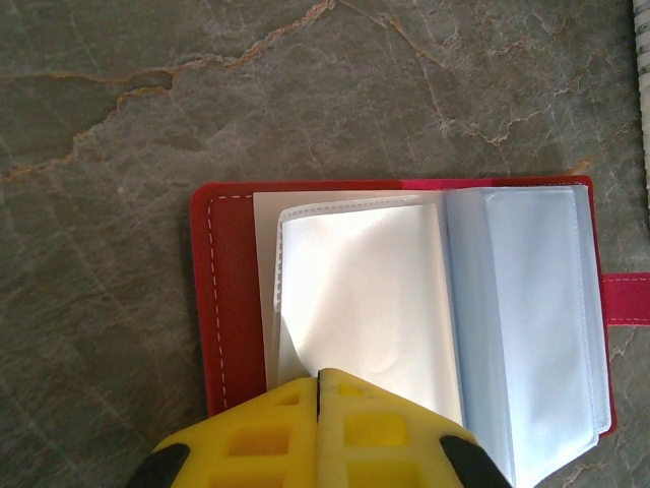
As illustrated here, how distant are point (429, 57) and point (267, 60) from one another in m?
0.057

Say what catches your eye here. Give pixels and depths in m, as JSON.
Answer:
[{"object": "red cover", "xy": [229, 285], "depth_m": 0.089}]

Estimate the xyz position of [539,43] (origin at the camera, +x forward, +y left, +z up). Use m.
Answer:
(0.158, -0.088, 0.080)

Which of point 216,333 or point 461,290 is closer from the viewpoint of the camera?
point 216,333

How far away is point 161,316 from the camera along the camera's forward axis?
0.085m

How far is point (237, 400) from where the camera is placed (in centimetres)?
9.0

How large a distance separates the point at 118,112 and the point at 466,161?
104 millimetres

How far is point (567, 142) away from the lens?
164 mm

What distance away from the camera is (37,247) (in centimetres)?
7.4

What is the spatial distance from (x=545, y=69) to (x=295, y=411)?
16.3cm

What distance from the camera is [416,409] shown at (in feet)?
0.234

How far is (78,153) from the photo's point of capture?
79 millimetres

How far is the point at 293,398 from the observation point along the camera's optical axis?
3.08 inches

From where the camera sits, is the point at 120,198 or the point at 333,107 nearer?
the point at 120,198

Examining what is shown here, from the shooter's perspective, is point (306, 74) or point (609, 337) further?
point (609, 337)

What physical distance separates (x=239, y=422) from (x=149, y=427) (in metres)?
0.025

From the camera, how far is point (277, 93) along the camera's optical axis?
0.329 feet

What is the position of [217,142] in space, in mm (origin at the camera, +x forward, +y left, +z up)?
(92, 24, 24)
